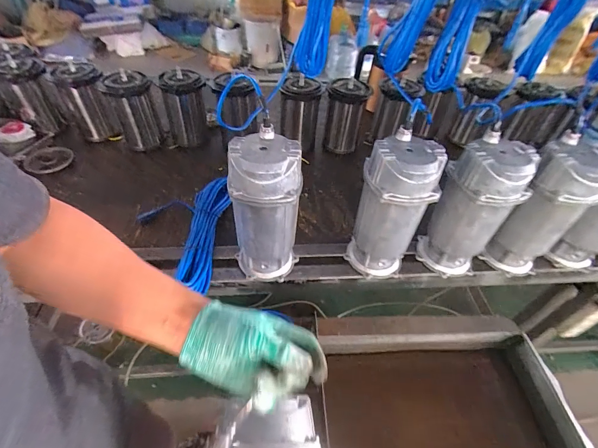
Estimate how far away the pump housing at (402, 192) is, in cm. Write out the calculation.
Opposite edges: (423, 139), (355, 270)
True span ≈ 30.2 cm
Apparent span = √((423 − 355)² + (270 − 139)²) = 148 px
Focal length ≈ 320 px
Distance from the camera = focal length × true span ÷ apparent span = 320 × 30.2 ÷ 148 = 65.3 cm
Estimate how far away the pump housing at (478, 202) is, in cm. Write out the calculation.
Opposite edges: (520, 141), (421, 261)
True span ≈ 32.9 cm
Apparent span = √((520 − 421)² + (261 − 141)²) = 156 px
Distance from the camera = focal length × true span ÷ apparent span = 320 × 32.9 ÷ 156 = 67.5 cm
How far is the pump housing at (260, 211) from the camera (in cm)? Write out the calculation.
Opposite edges: (265, 126), (265, 279)
True span ≈ 30.2 cm
Apparent span = 279 − 126 = 153 px
Distance from the camera = focal length × true span ÷ apparent span = 320 × 30.2 ÷ 153 = 63.2 cm
